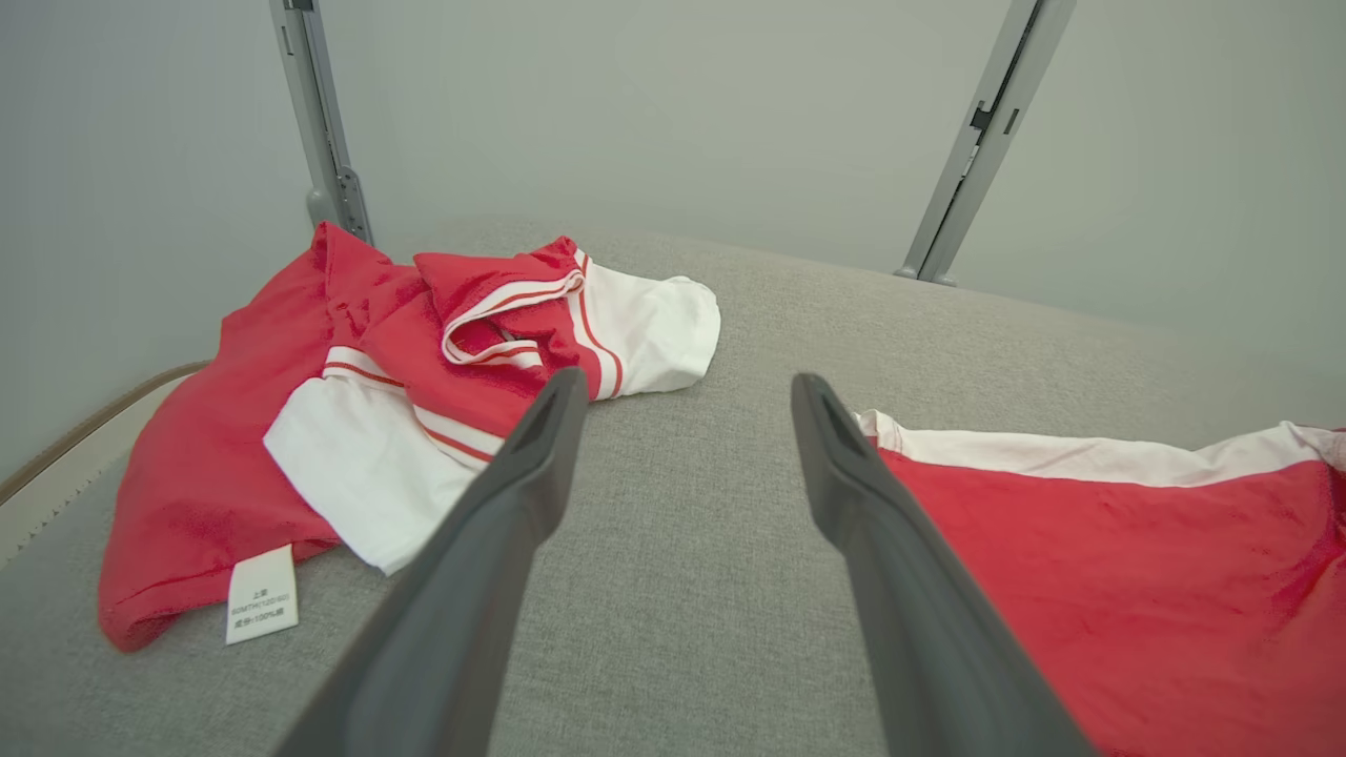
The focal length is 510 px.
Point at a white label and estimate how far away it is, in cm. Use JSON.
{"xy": [264, 606], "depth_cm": 19.5}
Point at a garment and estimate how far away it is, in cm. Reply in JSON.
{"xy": [1151, 553], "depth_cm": 25.1}
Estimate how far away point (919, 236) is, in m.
0.821
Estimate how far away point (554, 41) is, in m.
0.727
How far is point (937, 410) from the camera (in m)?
0.327
